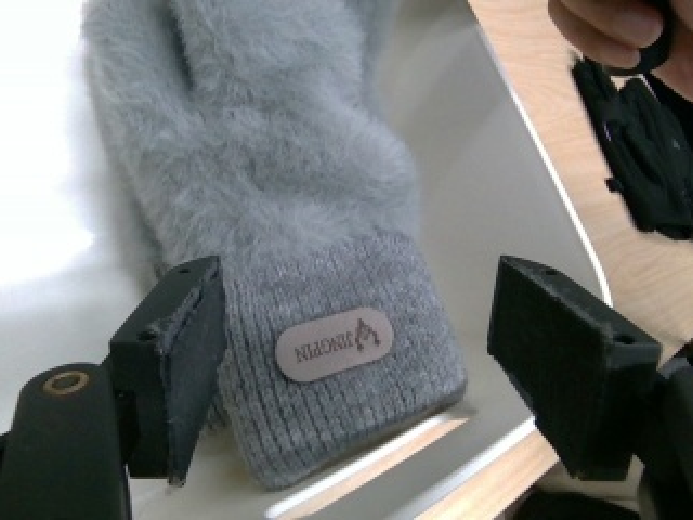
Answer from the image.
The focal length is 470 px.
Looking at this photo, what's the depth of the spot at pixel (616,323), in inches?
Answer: 2.9in
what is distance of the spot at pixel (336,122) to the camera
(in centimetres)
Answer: 16.8cm
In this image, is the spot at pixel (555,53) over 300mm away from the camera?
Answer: yes
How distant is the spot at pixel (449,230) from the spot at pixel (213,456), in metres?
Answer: 0.133m
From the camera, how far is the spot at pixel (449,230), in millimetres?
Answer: 212mm
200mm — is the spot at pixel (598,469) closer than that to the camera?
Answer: yes
